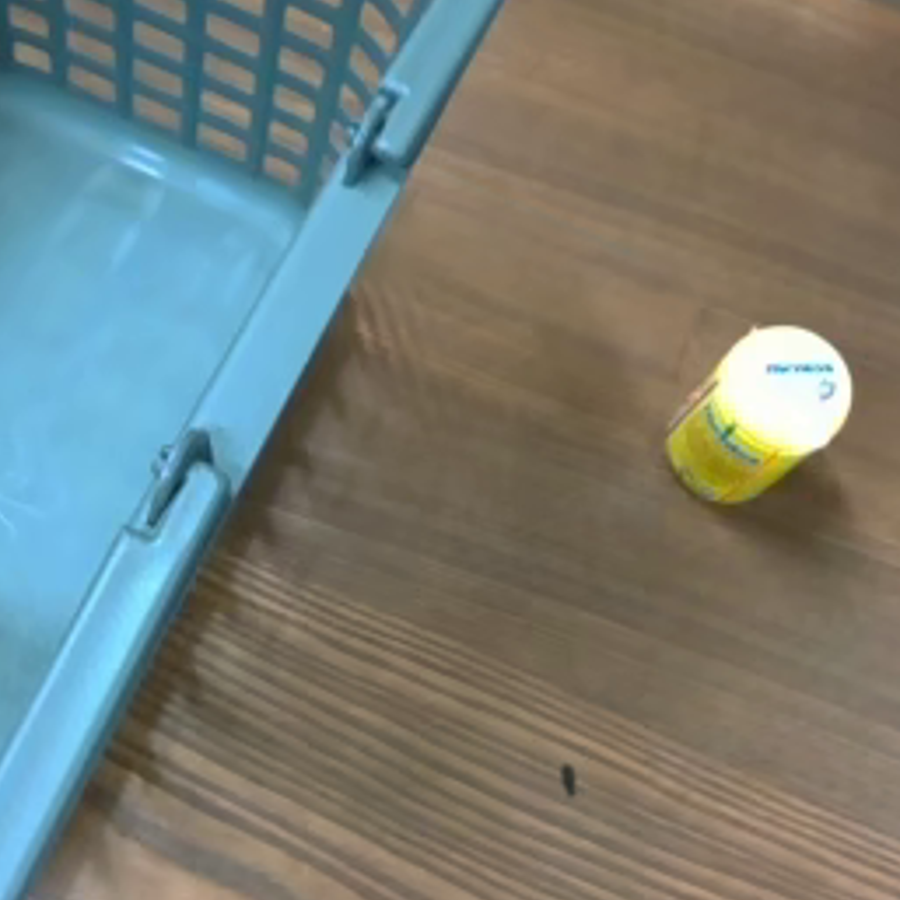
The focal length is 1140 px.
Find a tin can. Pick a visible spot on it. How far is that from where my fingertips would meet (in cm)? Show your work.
Where the fingertips would meet: pixel (411, 750), depth: about 9.5 cm
Tin can: pixel (765, 411), depth: about 48.6 cm
Ahead = object depth - fingertip depth = 48.6 - 9.5 = 39.1 cm
Right of the fingertips: about 14.8 cm
Down from the fingertips: about -0.7 cm
Total distance = sqrt(ahead^2 + right^2 + down^2) = sqrt(39.1^2 + 14.8^2 + (-0.7)^2) = 41.8 cm
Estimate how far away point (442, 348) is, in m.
0.57
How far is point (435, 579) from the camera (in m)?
0.52
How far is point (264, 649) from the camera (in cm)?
49.2
